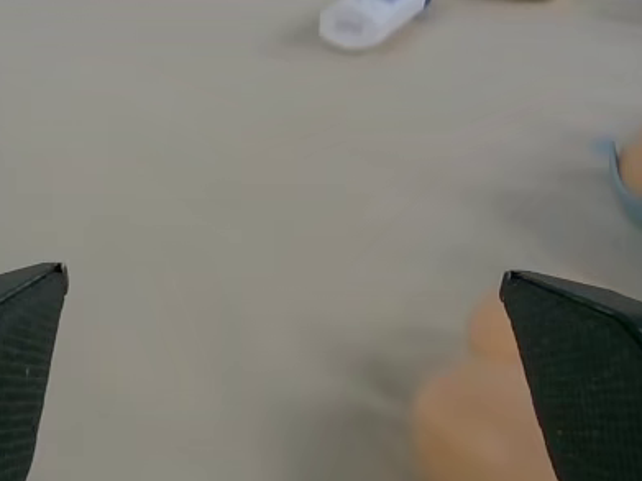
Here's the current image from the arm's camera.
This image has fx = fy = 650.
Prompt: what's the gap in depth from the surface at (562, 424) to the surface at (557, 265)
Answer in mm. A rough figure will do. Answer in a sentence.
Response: The camera's distance to the surface at (557, 265) is greater than its distance to the surface at (562, 424) by 171 millimeters.

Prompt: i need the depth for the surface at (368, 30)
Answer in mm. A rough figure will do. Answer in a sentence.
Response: Measured from the camera, the surface at (368, 30) is 457 millimeters away.

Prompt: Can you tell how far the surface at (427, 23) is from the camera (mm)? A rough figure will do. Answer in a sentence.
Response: From the lens, the surface at (427, 23) is about 514 millimeters away.

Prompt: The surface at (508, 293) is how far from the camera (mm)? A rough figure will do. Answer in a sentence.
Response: The range from the camera to the surface at (508, 293) is 109 millimeters.

